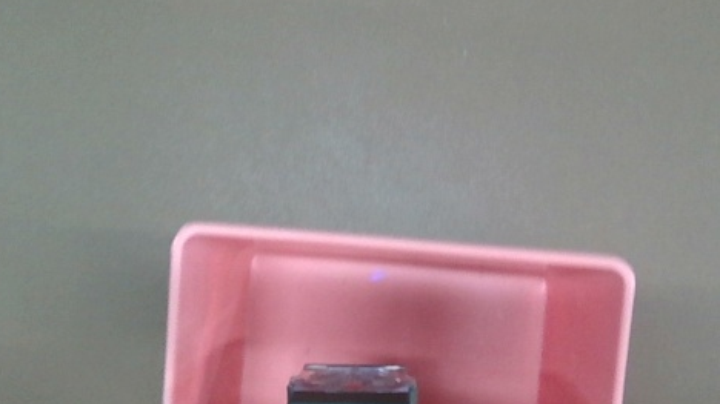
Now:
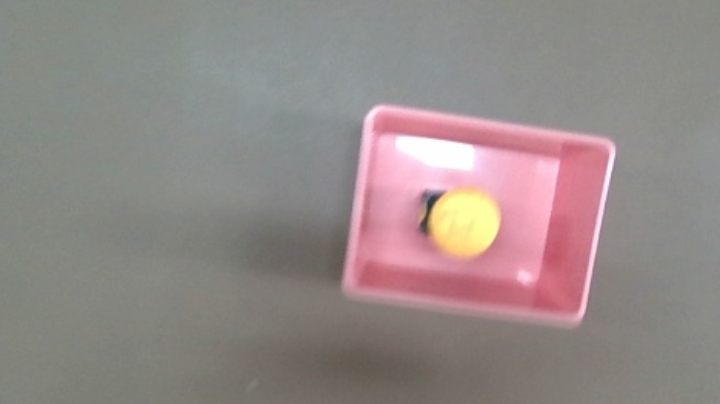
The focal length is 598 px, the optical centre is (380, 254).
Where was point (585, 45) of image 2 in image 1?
[573, 97]
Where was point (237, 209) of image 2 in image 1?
[39, 386]
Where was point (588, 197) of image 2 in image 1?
[597, 355]
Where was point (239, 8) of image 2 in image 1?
[29, 80]
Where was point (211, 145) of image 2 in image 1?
out of view
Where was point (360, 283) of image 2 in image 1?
out of view
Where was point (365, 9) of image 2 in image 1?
[221, 68]
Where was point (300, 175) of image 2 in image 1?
[134, 328]
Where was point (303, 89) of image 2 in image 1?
[132, 195]
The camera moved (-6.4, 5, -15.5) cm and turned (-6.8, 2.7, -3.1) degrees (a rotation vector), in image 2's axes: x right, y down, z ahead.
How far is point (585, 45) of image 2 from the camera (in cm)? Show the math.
Match in image 1: (573, 97)
Lens distortion: small
Without the rotation = (573, 97) rotated by (6.8, -2.7, 3.1) degrees = (559, 32)
Shift in x = 559 - 585 = -26 px
Pixels from centre = 559 - 380 = 179 px
Depth = (focal length × move right - pixels from centre × move ahead) / shift = (598 × (-6.4) - 179 × (-15.5)) / (-26) = (-3827.2 - (-2774.5)) / (-26) = -1052.7 / (-26) = 40.5 cm
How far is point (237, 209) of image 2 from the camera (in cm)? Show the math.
Match in image 1: (39, 386)
Lens distortion: small
Without the rotation = (39, 386) rotated by (6.8, -2.7, 3.1) degrees = (2, 296)
Shift in x = 2 - 237 = -235 px
Pixels from centre = 2 - 380 = -378 px
Depth = (focal length × move right - pixels from centre × move ahead) / shift = (598 × (-6.4) - (-378) × (-15.5)) / (-235) = (-3827.2 - 5859) / (-235) = -9686.2 / (-235) = 41.2 cm
